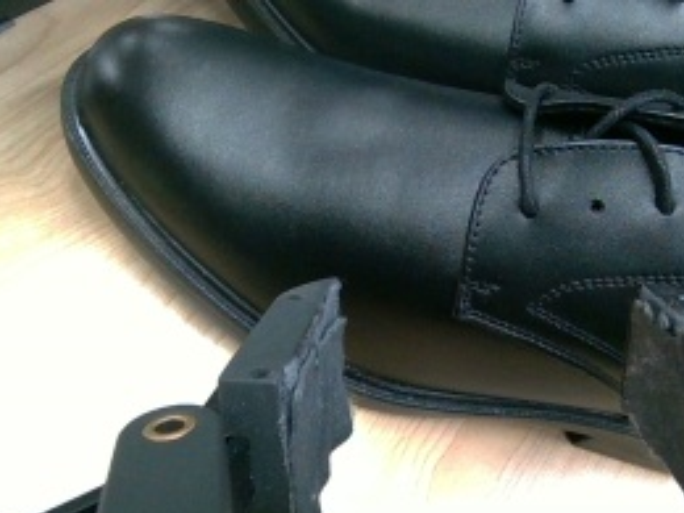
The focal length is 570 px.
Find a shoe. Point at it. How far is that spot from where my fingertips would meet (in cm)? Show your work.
Where the fingertips would meet: at (480, 325), depth ≈ 11.2 cm
Shoe: at (290, 167), depth ≈ 16.1 cm
Forward = object depth − fingertip depth = 16.1 − 11.2 = 4.9 cm
Right of the fingertips ≈ -4.9 cm
Down from the fingertips ≈ -4.4 cm
Distance = √(forward² + right² + down²) = √(4.9² + (-4.9)² + (-4.4)²) = 8.2 cm
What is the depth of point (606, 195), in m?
0.154
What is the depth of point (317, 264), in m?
0.163
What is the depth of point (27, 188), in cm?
18.3
